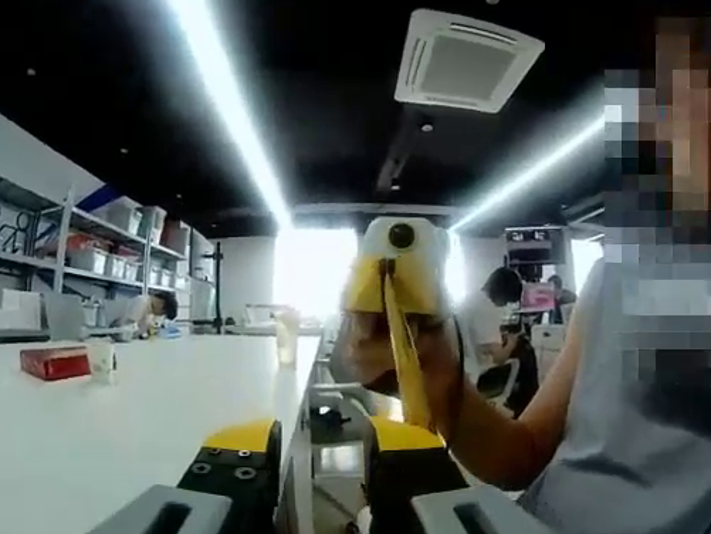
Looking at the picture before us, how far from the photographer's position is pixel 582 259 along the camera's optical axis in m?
4.67

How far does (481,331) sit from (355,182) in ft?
10.09

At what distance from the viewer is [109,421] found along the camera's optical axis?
282 millimetres

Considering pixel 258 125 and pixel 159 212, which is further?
pixel 159 212

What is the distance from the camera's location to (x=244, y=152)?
2848 mm

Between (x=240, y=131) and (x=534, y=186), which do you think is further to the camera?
(x=534, y=186)

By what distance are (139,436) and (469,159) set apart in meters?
3.88

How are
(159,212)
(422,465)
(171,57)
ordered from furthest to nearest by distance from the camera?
(159,212)
(171,57)
(422,465)

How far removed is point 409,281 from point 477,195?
15.577ft

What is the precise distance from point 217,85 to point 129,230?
2142 millimetres

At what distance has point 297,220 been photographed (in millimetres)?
5252

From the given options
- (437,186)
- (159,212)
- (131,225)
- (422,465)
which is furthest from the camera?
(437,186)

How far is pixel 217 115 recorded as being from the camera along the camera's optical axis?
2409mm

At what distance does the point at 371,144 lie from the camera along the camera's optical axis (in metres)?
3.19

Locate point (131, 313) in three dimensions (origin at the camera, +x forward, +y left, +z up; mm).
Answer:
(1944, 1827, -354)

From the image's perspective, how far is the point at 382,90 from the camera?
2296 mm

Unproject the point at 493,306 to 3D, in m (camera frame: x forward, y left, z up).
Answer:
(1.657, -0.826, -0.222)

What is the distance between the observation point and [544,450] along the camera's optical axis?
0.28 meters

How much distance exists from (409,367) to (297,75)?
100.83 inches

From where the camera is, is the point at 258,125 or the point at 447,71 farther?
the point at 258,125

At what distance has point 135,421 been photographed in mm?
311

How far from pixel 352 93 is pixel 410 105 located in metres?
0.56

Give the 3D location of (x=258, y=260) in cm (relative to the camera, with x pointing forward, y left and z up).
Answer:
(524.8, 173.7, 12.6)
